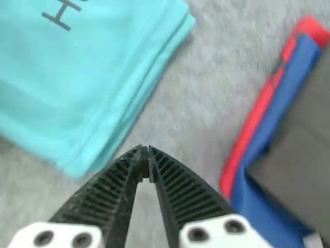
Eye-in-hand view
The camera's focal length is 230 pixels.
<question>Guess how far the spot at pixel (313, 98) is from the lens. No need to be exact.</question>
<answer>16 centimeters</answer>
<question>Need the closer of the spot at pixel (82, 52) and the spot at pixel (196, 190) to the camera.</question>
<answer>the spot at pixel (196, 190)</answer>
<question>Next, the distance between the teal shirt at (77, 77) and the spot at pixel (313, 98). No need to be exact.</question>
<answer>16 centimeters</answer>
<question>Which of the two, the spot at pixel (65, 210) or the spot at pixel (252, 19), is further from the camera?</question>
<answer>the spot at pixel (252, 19)</answer>
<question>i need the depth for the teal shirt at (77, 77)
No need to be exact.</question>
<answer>17 centimeters</answer>
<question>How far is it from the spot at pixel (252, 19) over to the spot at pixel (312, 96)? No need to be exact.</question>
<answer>7 centimeters</answer>
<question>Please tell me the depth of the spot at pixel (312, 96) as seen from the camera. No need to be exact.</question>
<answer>16 centimeters</answer>
